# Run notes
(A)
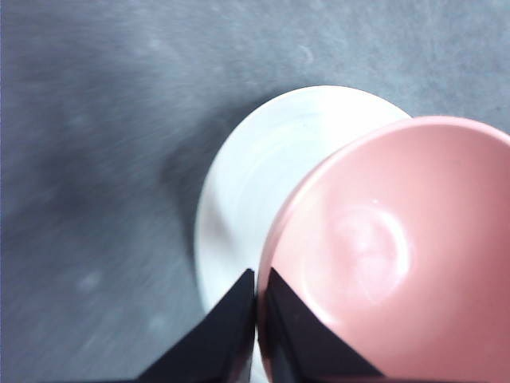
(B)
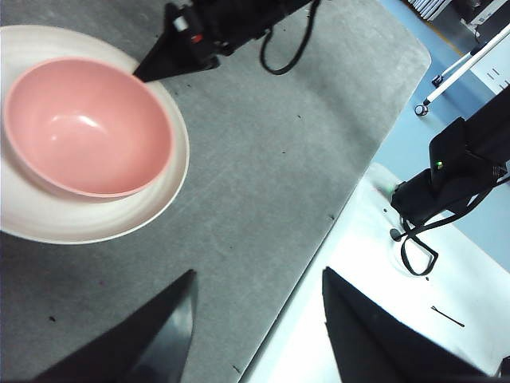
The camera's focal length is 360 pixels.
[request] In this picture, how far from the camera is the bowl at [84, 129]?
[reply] Around 34.1cm.
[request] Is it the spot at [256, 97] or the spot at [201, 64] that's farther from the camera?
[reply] The spot at [256, 97].
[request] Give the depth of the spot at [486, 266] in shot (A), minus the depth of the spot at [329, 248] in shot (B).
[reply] -28.6cm.
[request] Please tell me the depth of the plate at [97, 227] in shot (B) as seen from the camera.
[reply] Around 29.9cm.
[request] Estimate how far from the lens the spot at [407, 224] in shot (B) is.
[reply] Around 52.1cm.
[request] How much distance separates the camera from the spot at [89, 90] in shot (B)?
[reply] Around 33.3cm.
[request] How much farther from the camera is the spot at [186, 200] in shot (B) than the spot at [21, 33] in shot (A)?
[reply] 17.3cm.
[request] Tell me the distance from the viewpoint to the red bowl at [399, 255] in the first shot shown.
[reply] Around 17.1cm.
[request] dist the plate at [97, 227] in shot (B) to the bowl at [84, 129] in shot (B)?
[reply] Around 10.3cm.
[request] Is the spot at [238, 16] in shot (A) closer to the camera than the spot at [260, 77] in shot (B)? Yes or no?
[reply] Yes.
